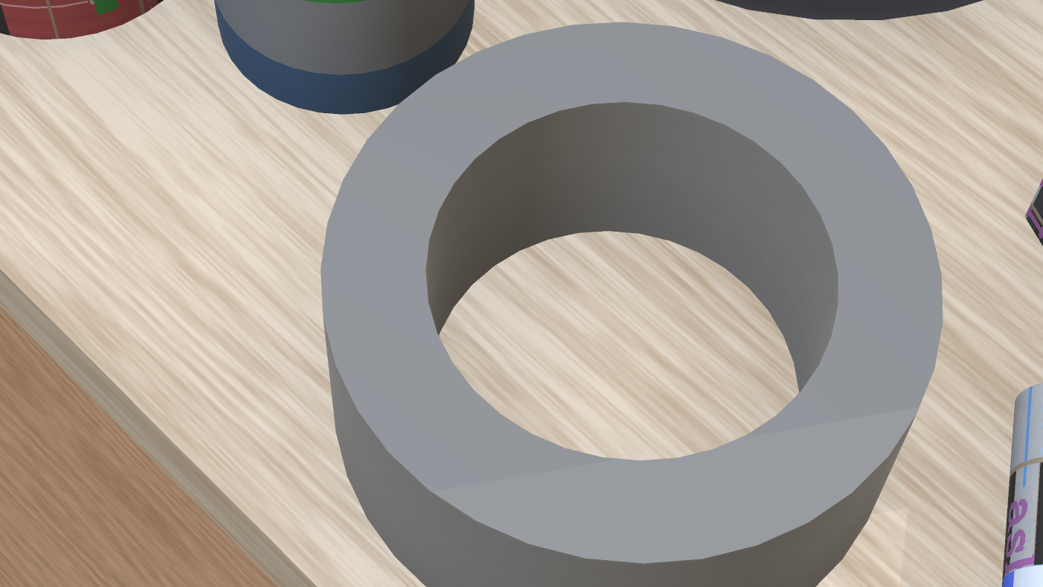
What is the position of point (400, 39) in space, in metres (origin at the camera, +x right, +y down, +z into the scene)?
(-0.026, -0.054, 0.427)

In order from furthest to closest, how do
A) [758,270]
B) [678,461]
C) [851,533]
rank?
[758,270] > [851,533] > [678,461]

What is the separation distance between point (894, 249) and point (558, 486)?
0.080 metres

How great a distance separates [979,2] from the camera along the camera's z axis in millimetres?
467

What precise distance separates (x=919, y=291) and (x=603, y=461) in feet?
0.225

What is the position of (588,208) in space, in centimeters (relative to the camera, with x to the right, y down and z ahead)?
(1.4, -1.8, 42.4)

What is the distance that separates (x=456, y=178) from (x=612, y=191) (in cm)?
4.9

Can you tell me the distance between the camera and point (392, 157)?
38.3 cm

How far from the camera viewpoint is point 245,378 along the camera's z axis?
41.3 centimetres

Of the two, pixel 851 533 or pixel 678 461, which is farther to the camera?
pixel 851 533

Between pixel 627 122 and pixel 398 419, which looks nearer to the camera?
pixel 398 419

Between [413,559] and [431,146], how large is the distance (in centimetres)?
7.9

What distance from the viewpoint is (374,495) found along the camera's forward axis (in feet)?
1.252

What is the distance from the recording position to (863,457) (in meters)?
0.355

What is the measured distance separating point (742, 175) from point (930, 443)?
6.8cm

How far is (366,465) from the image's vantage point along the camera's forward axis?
0.374m

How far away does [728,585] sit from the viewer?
1.184 ft

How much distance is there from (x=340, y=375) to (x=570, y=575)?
0.054 meters

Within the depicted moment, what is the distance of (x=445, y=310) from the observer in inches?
16.40

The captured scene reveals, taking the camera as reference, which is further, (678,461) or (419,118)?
(419,118)

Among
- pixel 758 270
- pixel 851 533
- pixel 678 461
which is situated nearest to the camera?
pixel 678 461

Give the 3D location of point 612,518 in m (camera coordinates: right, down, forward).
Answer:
(0.016, 0.039, 0.348)

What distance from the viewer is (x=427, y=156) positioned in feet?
1.258
